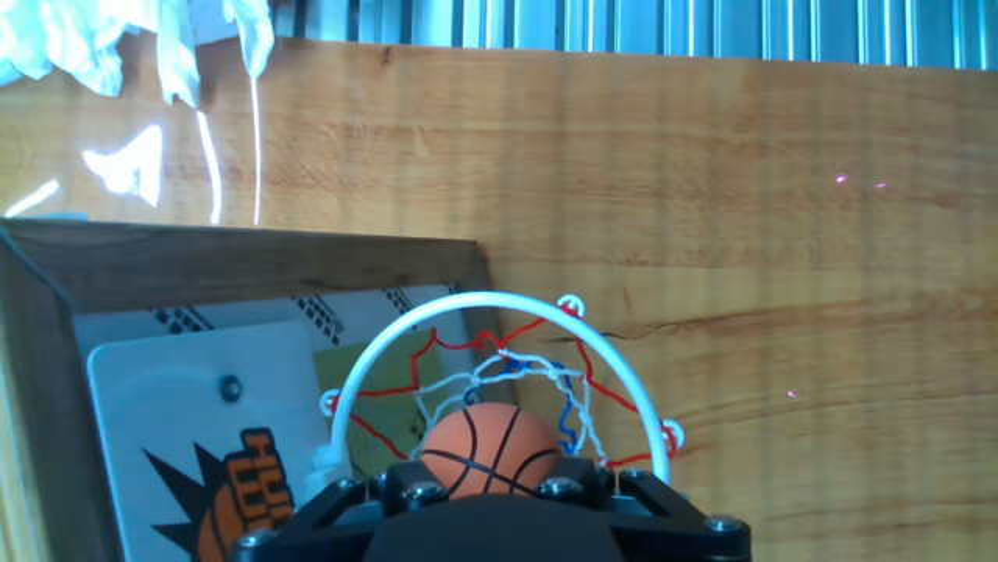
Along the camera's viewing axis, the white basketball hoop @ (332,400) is 12 inches out.
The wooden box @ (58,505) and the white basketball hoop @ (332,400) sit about 5 inches from each other.
